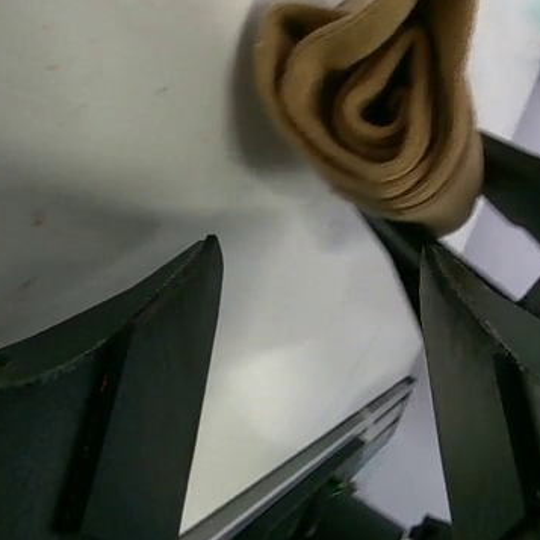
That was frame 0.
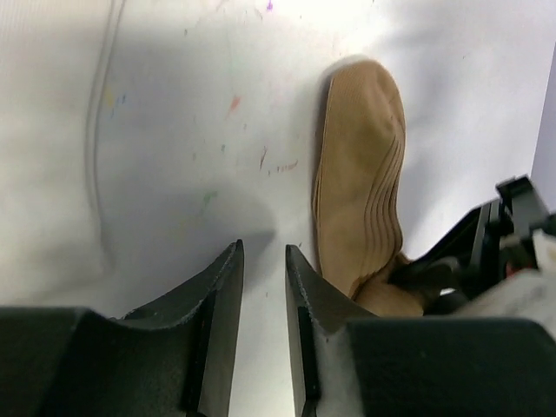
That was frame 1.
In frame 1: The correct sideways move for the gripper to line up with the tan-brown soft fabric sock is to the right.
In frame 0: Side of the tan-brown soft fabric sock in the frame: right.
